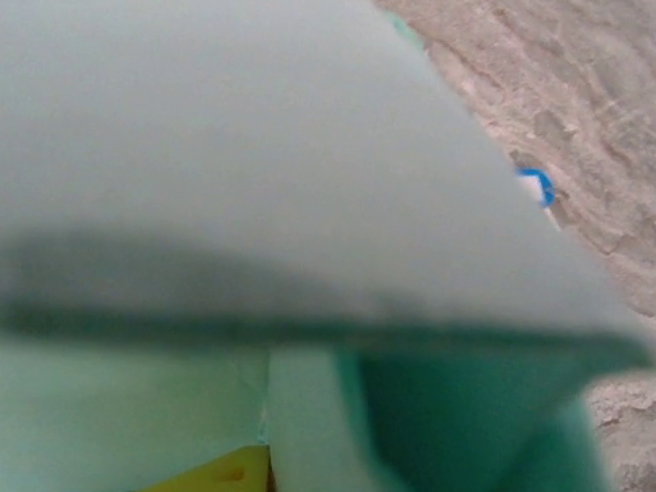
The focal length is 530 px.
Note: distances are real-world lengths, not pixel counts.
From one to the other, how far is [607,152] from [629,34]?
4.15 inches

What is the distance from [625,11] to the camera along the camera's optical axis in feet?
1.26

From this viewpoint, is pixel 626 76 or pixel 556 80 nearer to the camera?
pixel 556 80

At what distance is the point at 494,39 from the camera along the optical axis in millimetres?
304

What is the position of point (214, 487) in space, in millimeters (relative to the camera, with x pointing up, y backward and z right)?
(-34, -73, -16)

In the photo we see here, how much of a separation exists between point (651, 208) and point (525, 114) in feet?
0.38

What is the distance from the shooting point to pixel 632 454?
11.21 inches

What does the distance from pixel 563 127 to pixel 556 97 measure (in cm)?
1.9

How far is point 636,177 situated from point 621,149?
0.02m

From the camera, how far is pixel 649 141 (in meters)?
0.36

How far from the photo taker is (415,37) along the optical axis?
0.27 meters

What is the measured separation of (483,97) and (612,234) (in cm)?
11.5

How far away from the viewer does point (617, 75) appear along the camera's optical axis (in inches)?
14.19

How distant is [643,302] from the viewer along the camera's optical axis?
319mm

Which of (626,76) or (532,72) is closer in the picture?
(532,72)

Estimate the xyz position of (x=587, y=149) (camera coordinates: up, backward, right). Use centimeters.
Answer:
(5.8, -32.5, 15.5)

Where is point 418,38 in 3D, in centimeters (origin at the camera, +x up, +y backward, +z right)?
(10.5, -27.3, 4.5)

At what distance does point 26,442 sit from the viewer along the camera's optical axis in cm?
9.5

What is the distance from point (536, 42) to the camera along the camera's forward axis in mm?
323

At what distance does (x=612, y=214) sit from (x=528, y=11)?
0.430 feet
